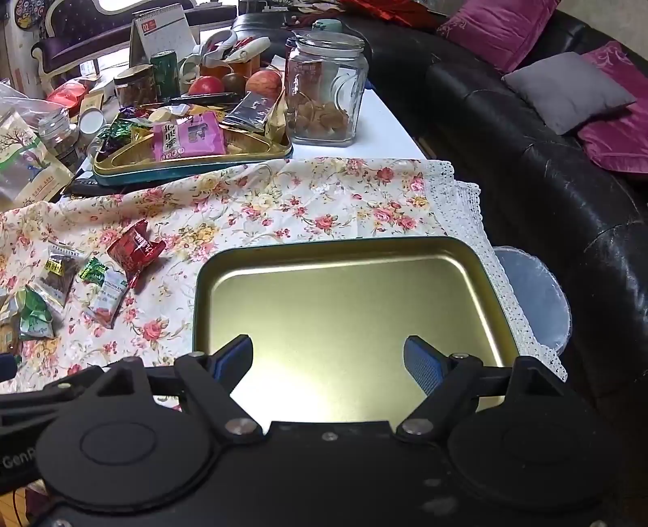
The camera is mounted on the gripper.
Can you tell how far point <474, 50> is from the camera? That's 107.8 centimetres.
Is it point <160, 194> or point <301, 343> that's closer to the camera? I'd say point <301, 343>.
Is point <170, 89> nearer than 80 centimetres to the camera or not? Yes.
